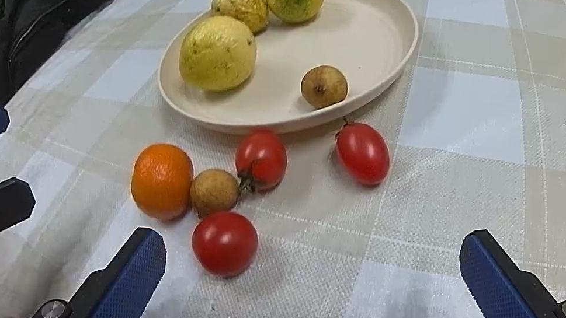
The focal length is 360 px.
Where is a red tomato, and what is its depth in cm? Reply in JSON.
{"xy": [359, 143], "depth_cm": 18.3}
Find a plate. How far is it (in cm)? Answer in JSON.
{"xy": [365, 32], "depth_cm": 28.4}
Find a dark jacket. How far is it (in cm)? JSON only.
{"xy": [28, 20], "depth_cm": 57.2}
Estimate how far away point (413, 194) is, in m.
0.18
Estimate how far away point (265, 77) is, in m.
0.27
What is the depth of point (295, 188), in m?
0.20
